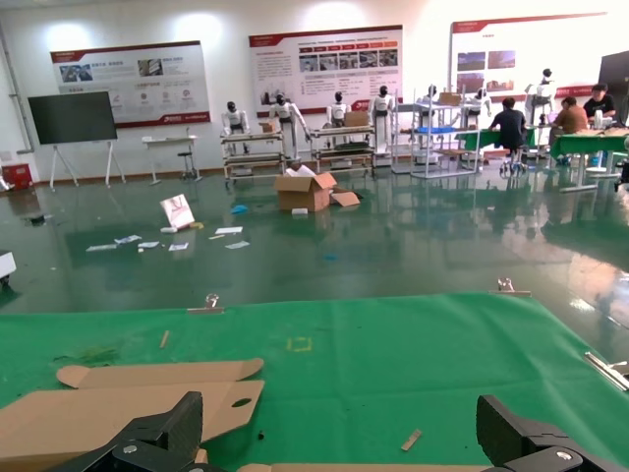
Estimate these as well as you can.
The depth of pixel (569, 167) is six hundred forty-eight centimetres.
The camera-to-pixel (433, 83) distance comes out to seven hundred fourteen centimetres.
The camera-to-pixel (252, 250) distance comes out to three hundred seventy centimetres.
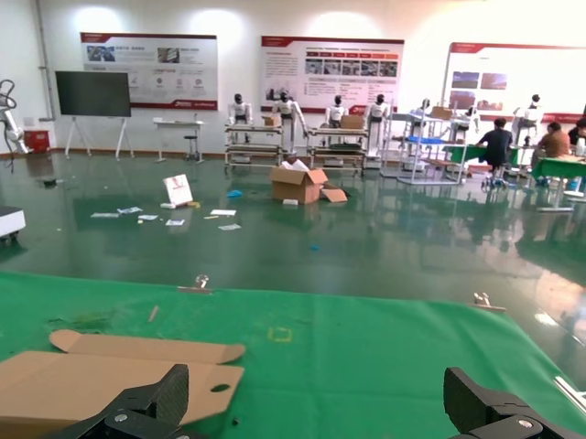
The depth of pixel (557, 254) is three hundred sixty-three centimetres.
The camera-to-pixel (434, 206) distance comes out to five hundred thirty-three centimetres.
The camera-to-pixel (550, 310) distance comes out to two hundred sixty-three centimetres.
